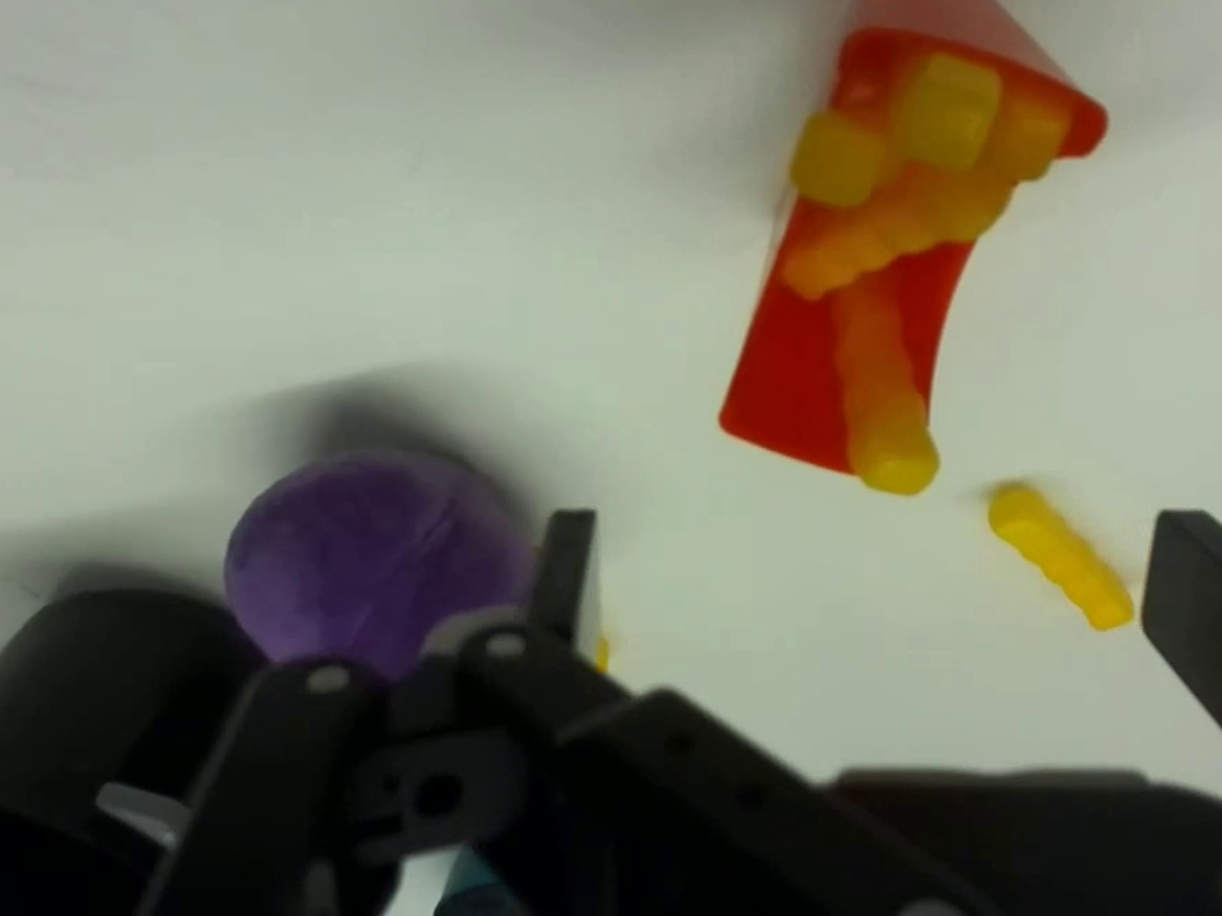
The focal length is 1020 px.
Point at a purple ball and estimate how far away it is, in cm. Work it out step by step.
Position in the image: (377, 546)
Endpoints: (248, 633), (492, 488)
Size in pixels = sqrt((492 - 248)^2 + (633 - 488)^2) = 284 px
Physical size ≈ 7.1 cm
Distance = focal length * physical size / size in pixels = 1020 * 7.1 / 284 = 25.5 cm
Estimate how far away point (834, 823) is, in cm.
7.9
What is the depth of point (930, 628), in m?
0.307
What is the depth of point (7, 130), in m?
0.237
